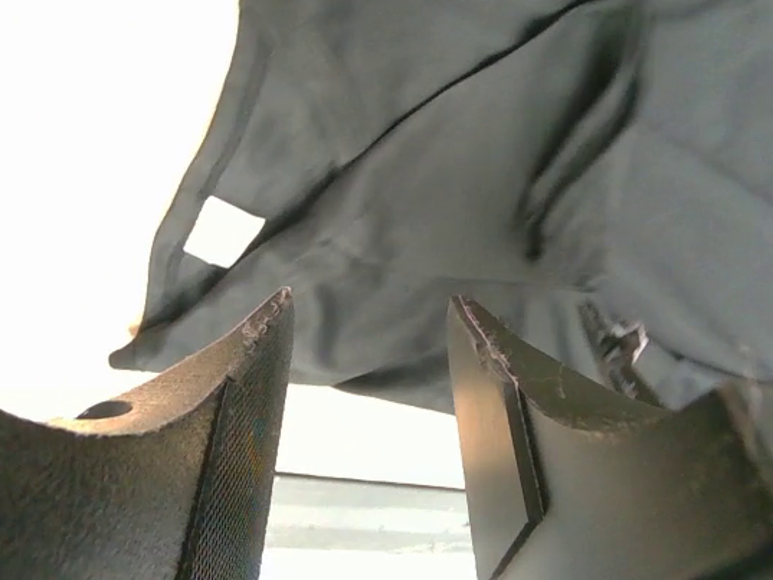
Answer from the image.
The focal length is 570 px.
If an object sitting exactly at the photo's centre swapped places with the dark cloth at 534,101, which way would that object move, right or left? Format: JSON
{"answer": "right"}
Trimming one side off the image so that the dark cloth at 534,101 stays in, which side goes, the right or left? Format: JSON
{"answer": "left"}
